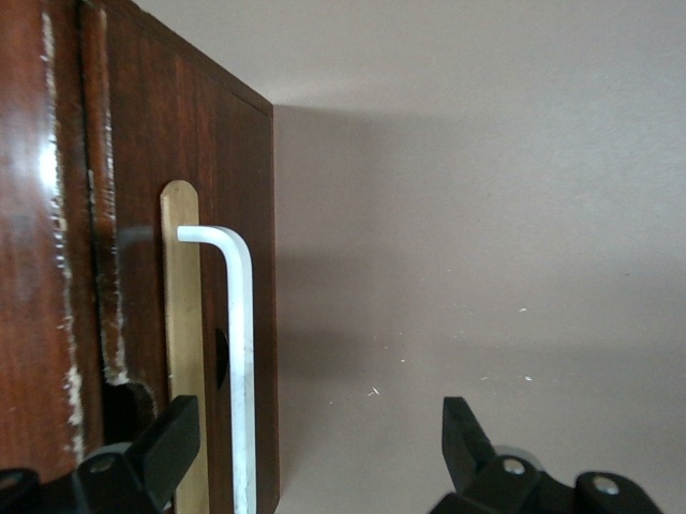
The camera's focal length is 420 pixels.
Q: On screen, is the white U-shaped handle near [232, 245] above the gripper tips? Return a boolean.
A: True
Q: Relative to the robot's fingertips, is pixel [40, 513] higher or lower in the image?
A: Lower
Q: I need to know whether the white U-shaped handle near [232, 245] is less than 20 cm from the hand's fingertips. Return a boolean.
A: True
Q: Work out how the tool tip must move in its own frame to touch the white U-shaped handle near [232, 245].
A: Left by 4.1 cm, up by 6.7 cm, forward by 2.8 cm
